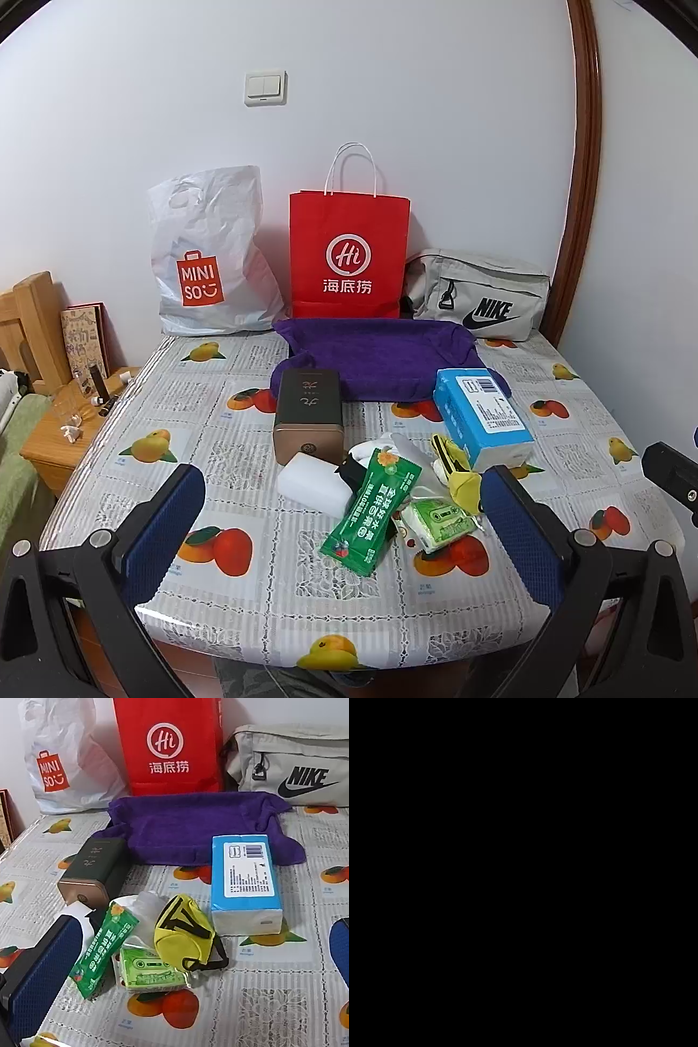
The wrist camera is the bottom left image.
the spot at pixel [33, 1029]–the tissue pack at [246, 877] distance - 34 centimeters
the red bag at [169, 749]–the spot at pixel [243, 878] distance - 39 centimeters
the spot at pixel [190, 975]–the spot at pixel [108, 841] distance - 27 centimeters
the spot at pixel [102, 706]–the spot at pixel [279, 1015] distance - 80 centimeters
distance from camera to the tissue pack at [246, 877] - 38 centimeters
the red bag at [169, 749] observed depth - 62 centimeters
